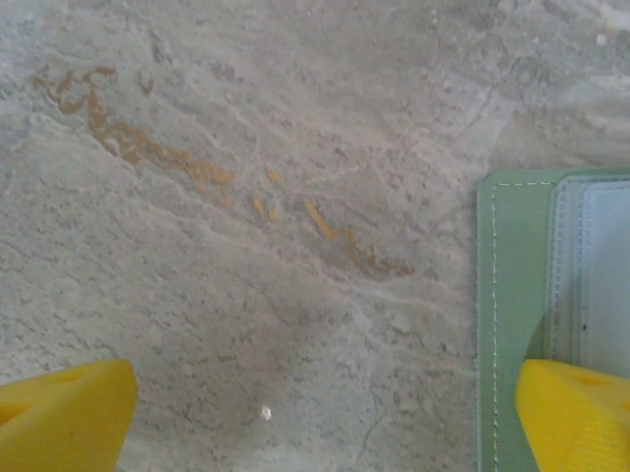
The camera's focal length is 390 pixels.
viewer distance to point <297, 177> (cm): 10.5
estimated depth of the worktop at <246, 324> (cm): 10.7
depth of point <529, 275> (cm): 9.2
further back: point <575, 424> or point <393, 193>: point <393, 193>
point <432, 232> observed depth (cm): 10.0
